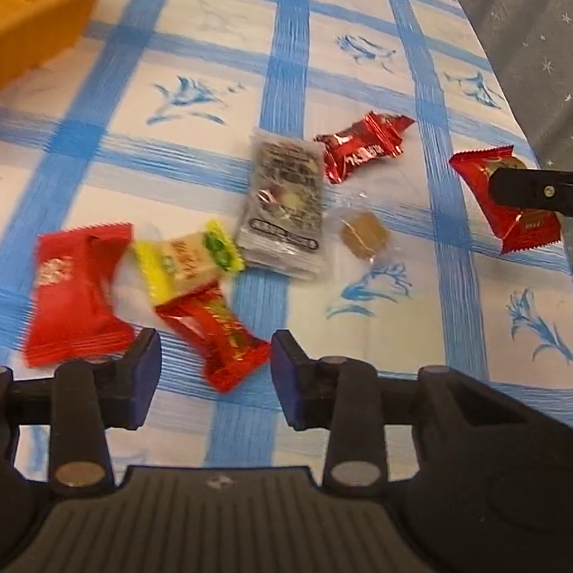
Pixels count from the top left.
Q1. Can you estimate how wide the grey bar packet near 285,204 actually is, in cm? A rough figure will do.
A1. 4 centimeters.

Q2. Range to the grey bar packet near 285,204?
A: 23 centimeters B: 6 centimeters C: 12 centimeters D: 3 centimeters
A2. A: 23 centimeters

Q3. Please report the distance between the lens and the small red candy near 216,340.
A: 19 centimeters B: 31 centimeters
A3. A: 19 centimeters

